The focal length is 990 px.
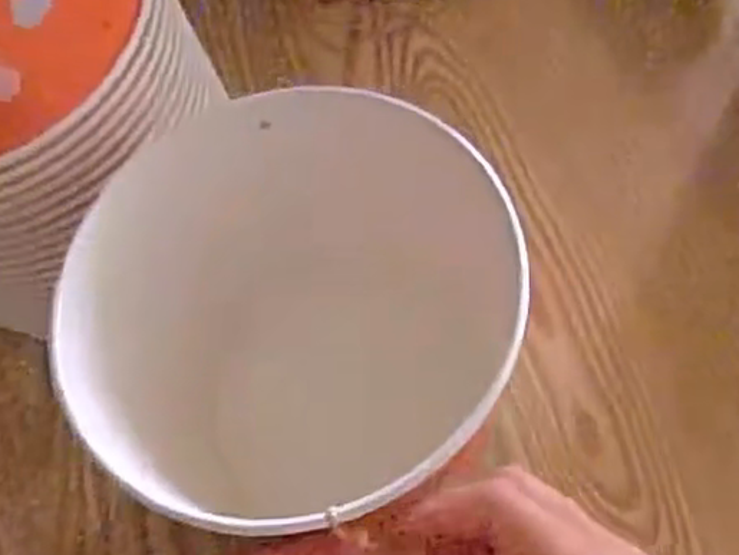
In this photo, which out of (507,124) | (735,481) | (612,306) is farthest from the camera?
(507,124)

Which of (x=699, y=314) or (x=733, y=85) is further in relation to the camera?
(x=733, y=85)

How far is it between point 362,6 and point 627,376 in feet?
0.86

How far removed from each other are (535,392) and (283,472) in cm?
11.9

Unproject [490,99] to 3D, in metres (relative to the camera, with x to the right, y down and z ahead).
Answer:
(0.065, -0.097, 0.533)

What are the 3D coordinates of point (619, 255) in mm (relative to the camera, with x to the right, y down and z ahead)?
(124, -10, 483)

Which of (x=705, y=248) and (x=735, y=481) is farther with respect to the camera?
(x=705, y=248)

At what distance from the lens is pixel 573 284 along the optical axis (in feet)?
1.57

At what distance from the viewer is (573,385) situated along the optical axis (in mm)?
456

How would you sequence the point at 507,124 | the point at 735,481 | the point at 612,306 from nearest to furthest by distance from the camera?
the point at 735,481 < the point at 612,306 < the point at 507,124

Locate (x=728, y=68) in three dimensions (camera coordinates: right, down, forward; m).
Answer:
(0.193, -0.113, 0.513)

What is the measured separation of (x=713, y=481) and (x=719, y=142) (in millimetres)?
176

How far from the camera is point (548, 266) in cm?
48.3

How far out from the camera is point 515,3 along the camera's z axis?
0.56 m

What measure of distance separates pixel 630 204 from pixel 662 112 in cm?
5.9

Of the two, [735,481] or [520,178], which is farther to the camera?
[520,178]

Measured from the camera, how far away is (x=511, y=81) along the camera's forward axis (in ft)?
1.77

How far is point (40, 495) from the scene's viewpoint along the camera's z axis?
49.4 centimetres

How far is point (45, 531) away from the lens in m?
0.49

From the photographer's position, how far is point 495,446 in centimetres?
44.5

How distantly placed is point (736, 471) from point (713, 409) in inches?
1.14

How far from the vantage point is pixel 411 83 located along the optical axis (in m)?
0.54

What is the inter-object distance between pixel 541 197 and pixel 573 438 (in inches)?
5.09
